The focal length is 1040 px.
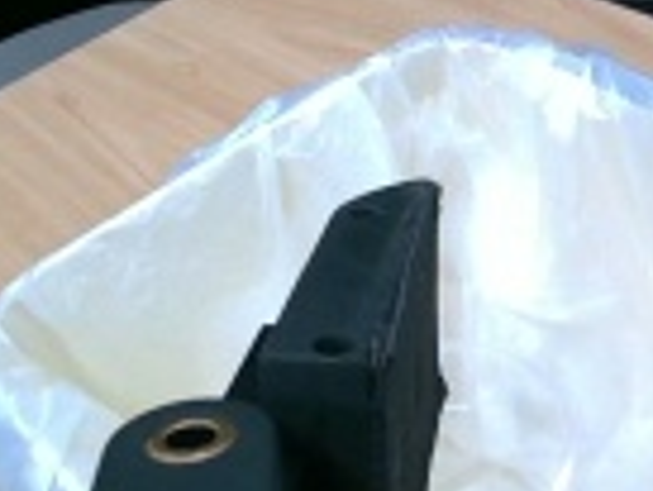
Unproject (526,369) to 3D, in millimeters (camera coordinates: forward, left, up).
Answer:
(302, -59, -37)

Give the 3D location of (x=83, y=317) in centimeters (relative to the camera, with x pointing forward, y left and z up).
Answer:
(25.9, 5.5, -1.6)

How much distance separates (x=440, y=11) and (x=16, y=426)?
1.366 feet

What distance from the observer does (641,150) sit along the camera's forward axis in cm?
25.2

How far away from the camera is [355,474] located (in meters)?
0.076

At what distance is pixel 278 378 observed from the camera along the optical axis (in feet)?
0.246

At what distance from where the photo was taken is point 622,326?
28.7 cm

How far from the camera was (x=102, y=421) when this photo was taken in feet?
0.757

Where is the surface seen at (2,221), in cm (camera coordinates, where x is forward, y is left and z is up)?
(52.1, 14.8, 1.2)

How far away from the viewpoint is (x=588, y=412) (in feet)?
1.002

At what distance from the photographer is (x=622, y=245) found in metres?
0.273

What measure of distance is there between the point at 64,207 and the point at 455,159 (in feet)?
0.880

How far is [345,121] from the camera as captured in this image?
285mm

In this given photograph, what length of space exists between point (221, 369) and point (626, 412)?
12.0 centimetres

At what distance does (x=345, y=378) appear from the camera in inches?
2.91

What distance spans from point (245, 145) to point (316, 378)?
20.7cm

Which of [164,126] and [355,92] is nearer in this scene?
[355,92]

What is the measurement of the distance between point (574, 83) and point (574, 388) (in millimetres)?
93

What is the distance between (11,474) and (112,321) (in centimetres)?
5.6
